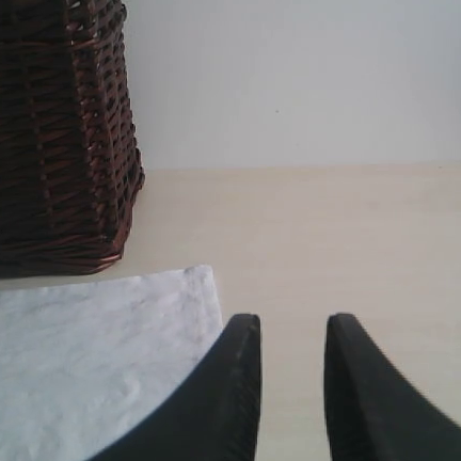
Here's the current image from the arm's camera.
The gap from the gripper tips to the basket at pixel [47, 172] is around 14.5 inches.
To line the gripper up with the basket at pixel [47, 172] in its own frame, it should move 7.6 inches left and 2.1 inches down.
